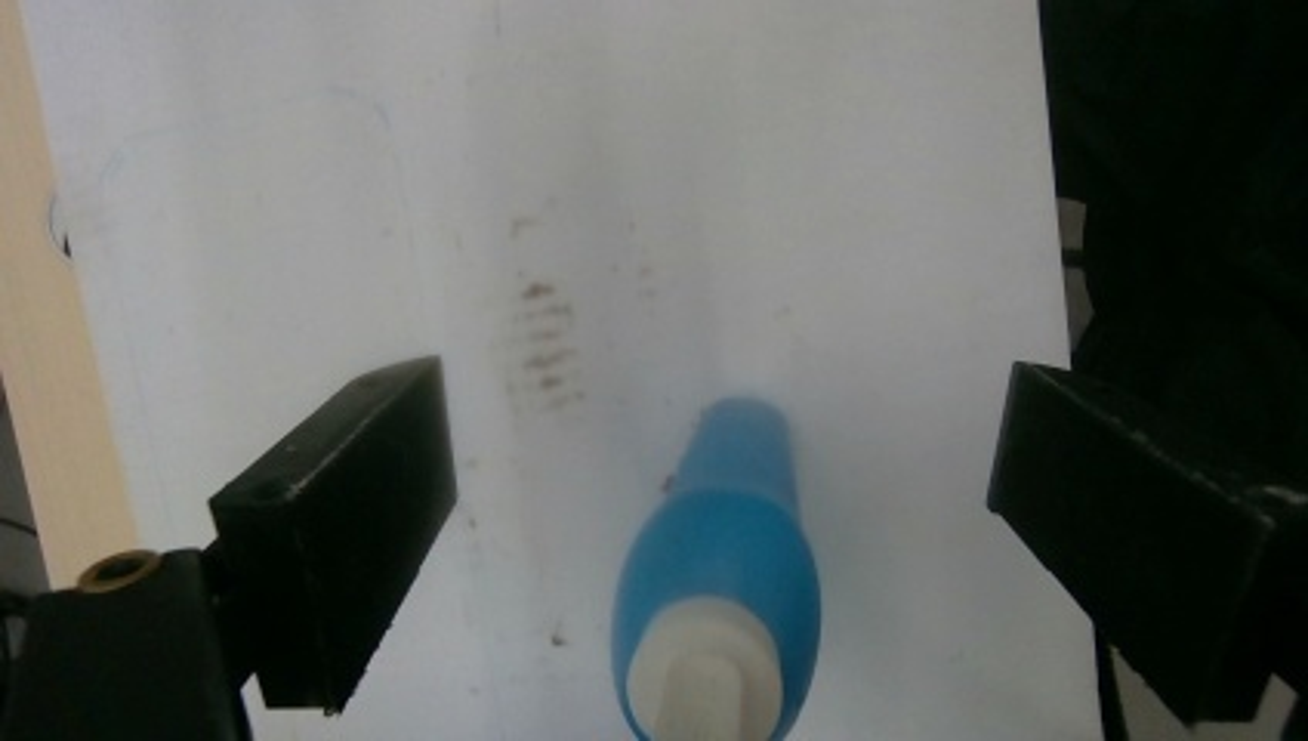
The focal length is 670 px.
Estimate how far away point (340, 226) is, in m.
0.343
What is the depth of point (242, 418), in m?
0.364
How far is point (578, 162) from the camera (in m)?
0.319
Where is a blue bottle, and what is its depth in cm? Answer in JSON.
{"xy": [720, 603], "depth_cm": 14.3}
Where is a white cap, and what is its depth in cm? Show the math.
Location: (704, 668)
Opposite edges: (630, 669), (778, 669)
Size in the image = 778 - 630 = 148 px
Real size ≈ 3.1 cm
Distance = focal length * real size / size in the image = 670 * 3.1 / 148 = 14.0 cm
